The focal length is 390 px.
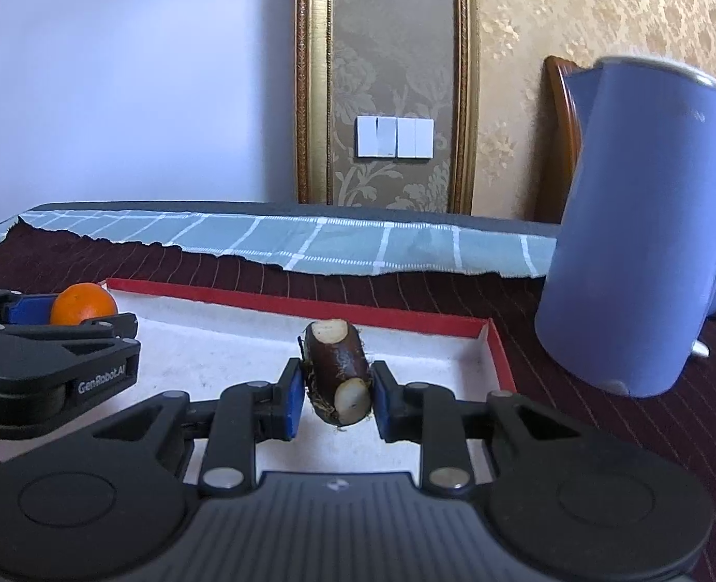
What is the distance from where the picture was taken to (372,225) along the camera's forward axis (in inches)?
19.89

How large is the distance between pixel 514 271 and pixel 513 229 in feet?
0.451

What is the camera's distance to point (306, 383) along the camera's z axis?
129mm

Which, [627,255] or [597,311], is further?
[597,311]

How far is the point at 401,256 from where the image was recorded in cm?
43.6

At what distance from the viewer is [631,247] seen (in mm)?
202

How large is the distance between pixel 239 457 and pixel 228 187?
2.995ft

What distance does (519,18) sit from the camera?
28.91 inches

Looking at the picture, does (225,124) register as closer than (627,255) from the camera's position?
No

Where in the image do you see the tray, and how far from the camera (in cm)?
[498,354], 22.4 cm

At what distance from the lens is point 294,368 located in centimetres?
12.3

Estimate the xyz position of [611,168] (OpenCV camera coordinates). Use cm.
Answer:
(16.7, -7.7, 20.4)

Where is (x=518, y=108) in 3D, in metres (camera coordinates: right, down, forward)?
(0.415, -0.458, 0.844)

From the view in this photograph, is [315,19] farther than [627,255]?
Yes

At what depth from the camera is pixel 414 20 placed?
0.683 metres

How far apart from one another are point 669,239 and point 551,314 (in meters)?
0.114

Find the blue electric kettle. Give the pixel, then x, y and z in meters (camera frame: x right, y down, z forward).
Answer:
[644,235], at (0.182, -0.033, 0.193)

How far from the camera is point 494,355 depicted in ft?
0.753

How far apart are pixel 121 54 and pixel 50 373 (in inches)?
38.91
